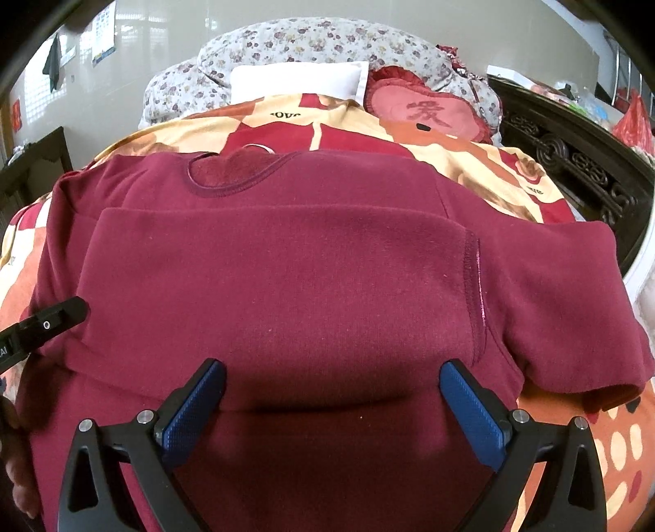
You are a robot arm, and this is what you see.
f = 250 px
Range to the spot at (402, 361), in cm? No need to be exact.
It's 10 cm away.
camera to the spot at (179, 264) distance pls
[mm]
Looks like 122 mm.
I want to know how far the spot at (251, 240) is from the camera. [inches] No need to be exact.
That's 5 in.
